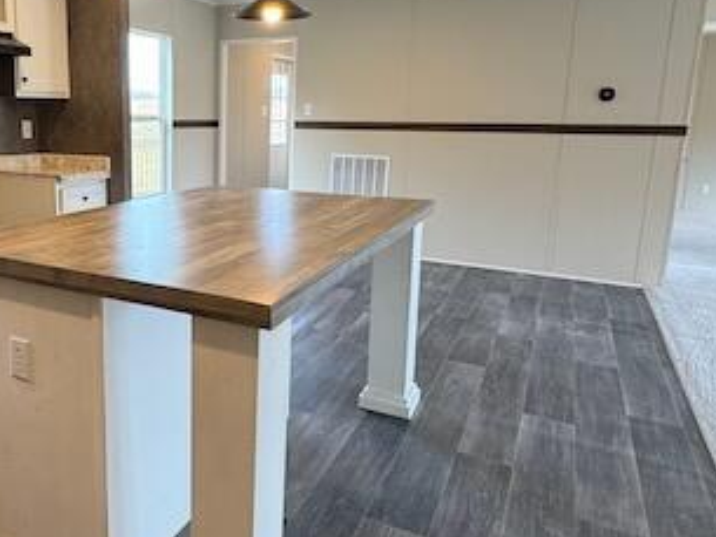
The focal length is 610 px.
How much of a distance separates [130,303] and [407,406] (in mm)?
1648

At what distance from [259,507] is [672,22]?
4.70 meters

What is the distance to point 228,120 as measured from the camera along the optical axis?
21.0ft

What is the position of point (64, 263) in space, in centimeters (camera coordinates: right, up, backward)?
(-69, 1, -131)

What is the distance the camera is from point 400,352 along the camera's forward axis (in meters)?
2.70

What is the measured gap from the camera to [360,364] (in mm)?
3236

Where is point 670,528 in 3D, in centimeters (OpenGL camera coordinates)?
(92, -81, -229)

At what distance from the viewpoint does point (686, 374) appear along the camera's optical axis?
3.61 meters

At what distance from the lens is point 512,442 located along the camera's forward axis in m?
2.70

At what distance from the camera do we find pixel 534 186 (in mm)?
5281

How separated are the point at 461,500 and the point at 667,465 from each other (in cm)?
88

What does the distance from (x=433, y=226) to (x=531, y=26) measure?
1.72 meters

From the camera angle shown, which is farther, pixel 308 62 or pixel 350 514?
pixel 308 62

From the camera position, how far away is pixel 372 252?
183 centimetres

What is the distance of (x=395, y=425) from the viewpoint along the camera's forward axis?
270cm

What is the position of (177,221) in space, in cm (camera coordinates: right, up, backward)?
(-63, 16, -198)

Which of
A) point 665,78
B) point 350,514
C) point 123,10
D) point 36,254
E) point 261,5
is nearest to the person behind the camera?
point 36,254

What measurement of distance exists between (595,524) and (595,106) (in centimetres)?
358

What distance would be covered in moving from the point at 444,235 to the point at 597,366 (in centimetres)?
217

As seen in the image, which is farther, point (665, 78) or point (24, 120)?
point (665, 78)

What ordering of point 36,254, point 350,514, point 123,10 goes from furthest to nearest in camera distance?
1. point 123,10
2. point 350,514
3. point 36,254

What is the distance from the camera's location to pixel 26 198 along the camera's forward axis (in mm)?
3238

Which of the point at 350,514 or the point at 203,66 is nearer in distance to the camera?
the point at 350,514
